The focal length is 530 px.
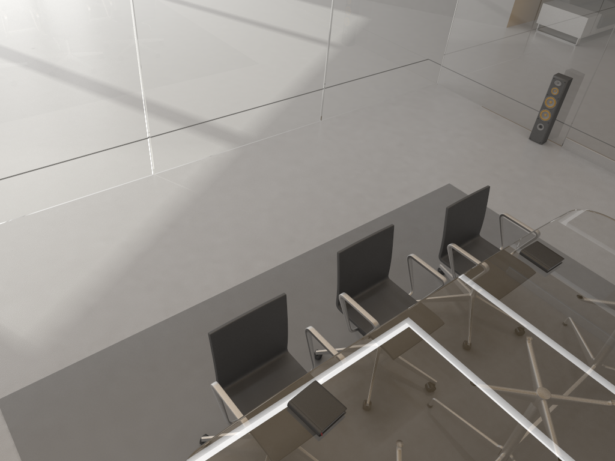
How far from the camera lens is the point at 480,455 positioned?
2.07 meters

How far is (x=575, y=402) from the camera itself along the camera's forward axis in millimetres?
2291

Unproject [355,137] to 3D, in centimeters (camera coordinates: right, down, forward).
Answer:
(49, -93, 535)

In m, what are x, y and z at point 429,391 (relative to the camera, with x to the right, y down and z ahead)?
(0.52, 0.69, 2.27)

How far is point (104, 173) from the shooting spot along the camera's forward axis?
168 inches

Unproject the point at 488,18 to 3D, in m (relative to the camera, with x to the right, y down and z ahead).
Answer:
(1.93, -2.26, 5.68)

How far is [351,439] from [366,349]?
0.45m

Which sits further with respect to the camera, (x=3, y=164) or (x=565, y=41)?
(x=565, y=41)

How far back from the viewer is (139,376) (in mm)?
3043

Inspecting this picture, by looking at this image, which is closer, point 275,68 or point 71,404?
point 71,404

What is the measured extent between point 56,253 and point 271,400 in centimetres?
233

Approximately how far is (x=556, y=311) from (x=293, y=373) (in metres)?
1.36

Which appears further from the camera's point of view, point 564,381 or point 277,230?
point 277,230

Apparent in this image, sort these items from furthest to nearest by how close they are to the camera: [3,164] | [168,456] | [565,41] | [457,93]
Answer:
[457,93] → [565,41] → [3,164] → [168,456]

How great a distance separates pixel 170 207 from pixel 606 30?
418 cm

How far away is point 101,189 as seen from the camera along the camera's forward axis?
4.33m

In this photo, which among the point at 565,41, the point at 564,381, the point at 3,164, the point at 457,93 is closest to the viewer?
the point at 564,381

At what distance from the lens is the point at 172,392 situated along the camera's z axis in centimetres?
298

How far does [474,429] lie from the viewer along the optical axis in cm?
215

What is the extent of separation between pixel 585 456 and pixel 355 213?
8.52 feet

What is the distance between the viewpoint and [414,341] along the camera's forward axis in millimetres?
2479

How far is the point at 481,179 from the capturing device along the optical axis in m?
4.93

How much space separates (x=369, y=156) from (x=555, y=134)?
206 centimetres
